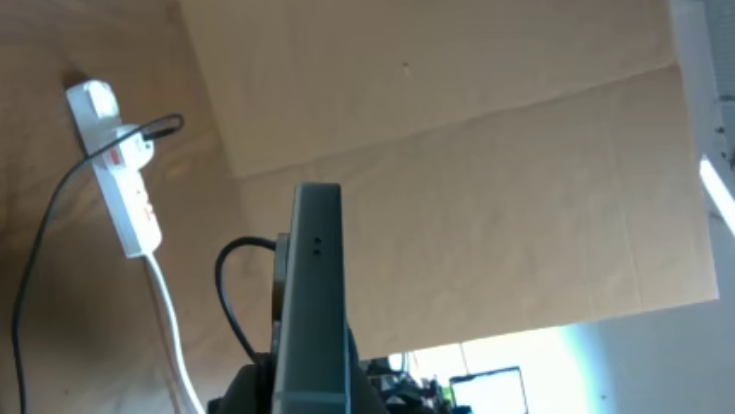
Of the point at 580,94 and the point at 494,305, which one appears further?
the point at 494,305

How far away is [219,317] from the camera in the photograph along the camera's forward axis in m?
0.831

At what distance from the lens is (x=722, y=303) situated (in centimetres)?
361.4

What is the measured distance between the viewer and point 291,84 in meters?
0.978

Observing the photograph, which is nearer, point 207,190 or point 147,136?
point 147,136

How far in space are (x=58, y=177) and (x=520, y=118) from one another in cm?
71.3

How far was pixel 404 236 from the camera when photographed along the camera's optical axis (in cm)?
103.0

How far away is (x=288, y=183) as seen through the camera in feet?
3.372

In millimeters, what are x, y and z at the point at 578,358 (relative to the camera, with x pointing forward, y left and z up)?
(3761, -1346, -976)

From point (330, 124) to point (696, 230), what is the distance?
2.070 ft

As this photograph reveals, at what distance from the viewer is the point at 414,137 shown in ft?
3.218

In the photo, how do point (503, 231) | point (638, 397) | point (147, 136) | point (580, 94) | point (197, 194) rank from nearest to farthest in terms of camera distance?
point (147, 136) → point (197, 194) → point (580, 94) → point (503, 231) → point (638, 397)

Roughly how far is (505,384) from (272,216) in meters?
2.336

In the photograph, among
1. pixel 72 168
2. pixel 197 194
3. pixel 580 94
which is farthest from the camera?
pixel 580 94

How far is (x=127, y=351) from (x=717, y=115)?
3.606 m

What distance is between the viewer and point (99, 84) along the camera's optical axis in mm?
593

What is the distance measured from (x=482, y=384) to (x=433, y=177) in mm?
2300

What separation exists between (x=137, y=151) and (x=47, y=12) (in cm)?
18.2

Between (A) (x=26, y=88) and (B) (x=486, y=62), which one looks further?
(B) (x=486, y=62)

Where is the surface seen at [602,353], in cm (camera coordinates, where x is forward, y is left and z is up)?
(374.3, -148.7, -93.5)

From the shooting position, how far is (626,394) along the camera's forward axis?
379.8cm

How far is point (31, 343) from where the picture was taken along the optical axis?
1.467 ft

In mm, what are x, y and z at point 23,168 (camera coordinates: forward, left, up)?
(483, 321, 36)
